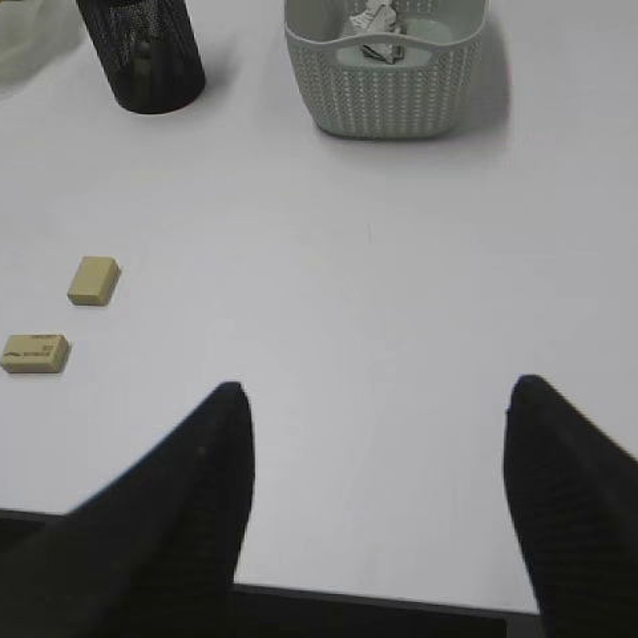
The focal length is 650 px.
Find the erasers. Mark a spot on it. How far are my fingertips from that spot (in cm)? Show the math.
Where the fingertips would meet: at (382, 431), depth ≈ 12.1 cm
Erasers: at (35, 354), depth ≈ 38.6 cm
Forward = object depth - fingertip depth = 38.6 - 12.1 = 26.5 cm
Right of the fingertips ≈ -20.6 cm
Down from the fingertips ≈ 0.9 cm
Total distance = √(forward² + right² + down²) = √(26.5² + (-20.6)² + 0.9²) = 33.6 cm
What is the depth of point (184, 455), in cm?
9.0
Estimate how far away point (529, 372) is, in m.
0.385
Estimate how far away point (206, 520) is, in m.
0.093
